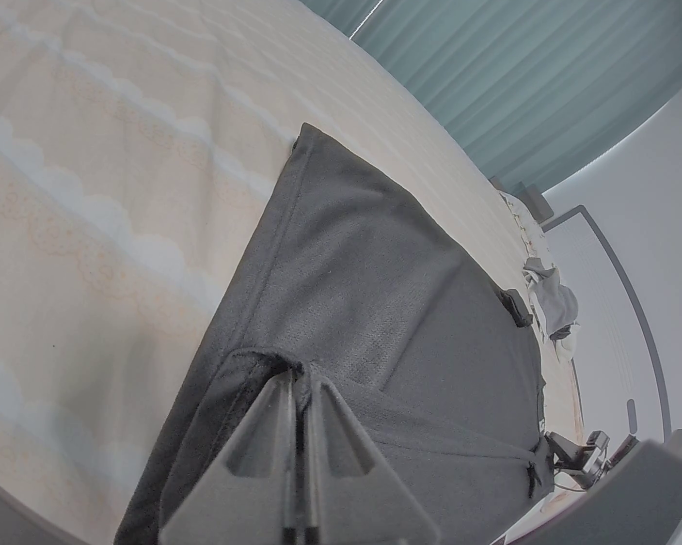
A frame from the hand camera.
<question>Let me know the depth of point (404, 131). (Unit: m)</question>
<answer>0.460</answer>
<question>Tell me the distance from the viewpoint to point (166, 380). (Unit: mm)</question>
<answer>76</answer>
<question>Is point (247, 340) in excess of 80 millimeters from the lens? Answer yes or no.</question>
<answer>Yes</answer>
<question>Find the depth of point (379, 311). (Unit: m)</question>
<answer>0.162</answer>
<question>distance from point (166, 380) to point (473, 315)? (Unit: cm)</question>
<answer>28.9</answer>
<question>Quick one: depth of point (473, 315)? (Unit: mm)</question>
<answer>273</answer>
